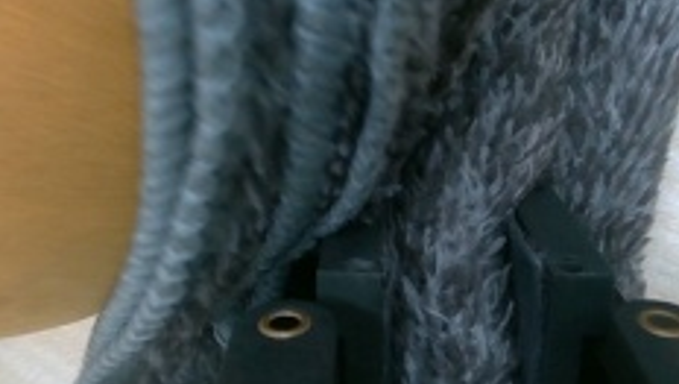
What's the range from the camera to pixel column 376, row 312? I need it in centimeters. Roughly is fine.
I'd estimate 7 centimeters.
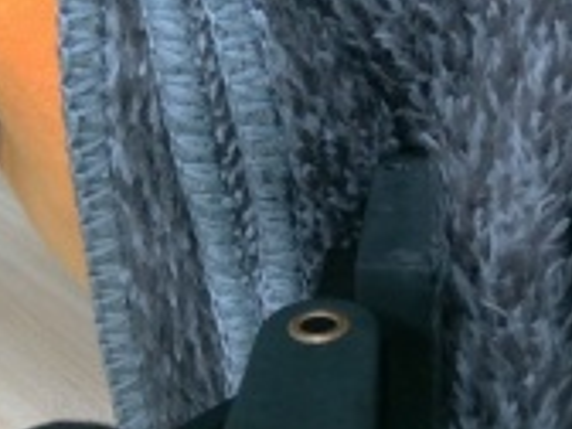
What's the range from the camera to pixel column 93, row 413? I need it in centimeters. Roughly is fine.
I'd estimate 21 centimeters.
